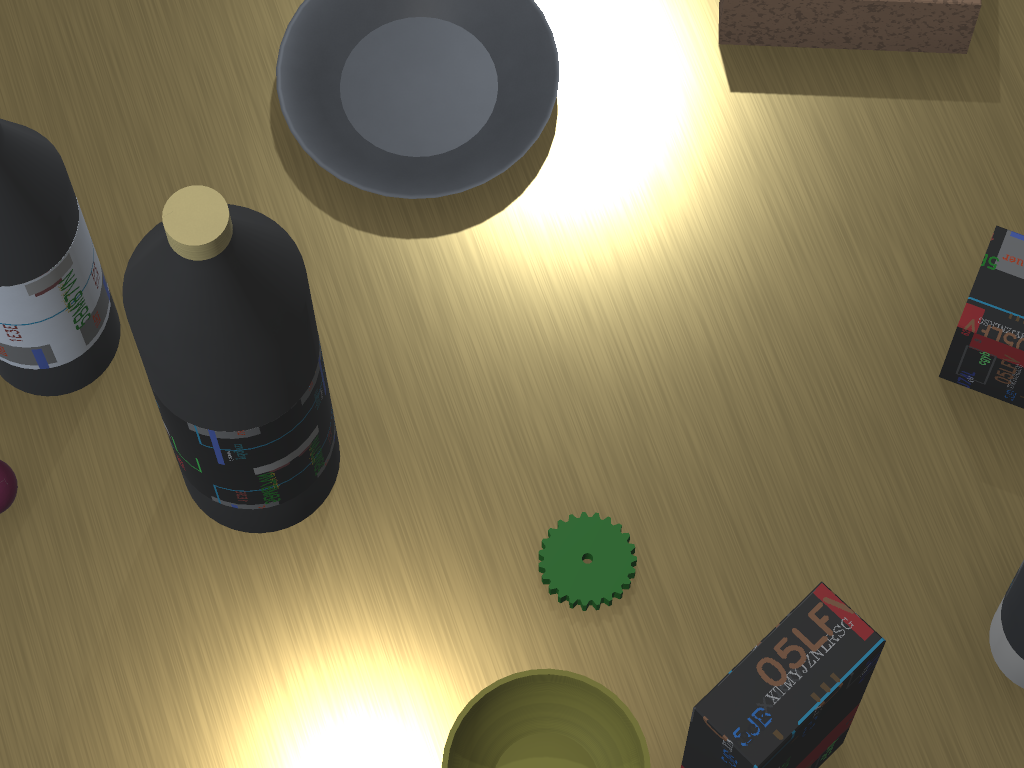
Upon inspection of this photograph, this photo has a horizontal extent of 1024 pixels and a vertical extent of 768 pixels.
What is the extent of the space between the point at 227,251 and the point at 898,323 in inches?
18.13

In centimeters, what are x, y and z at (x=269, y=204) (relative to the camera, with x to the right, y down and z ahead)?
(-14.0, -10.4, 155.2)

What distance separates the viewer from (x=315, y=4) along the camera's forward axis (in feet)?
5.18

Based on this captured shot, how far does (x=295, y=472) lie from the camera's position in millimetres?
1412

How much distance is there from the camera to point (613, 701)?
140.1 cm

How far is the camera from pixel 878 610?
1.46 metres

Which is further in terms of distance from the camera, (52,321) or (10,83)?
(10,83)

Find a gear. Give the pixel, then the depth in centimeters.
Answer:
(581,575), 145.6 centimeters

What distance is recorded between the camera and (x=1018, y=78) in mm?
1579

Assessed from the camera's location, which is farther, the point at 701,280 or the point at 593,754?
the point at 701,280

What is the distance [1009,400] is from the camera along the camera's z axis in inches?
58.96

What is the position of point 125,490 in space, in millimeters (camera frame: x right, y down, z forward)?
(-214, 59, 1487)

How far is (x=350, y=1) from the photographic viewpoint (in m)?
1.59

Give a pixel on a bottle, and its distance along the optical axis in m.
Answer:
(234,361), 1.259 m

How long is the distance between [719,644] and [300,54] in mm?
425

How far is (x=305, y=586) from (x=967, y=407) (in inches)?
15.01

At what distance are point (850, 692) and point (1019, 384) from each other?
261 millimetres

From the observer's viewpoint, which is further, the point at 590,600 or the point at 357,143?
the point at 357,143

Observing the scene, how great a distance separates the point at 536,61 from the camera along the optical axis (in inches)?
61.69
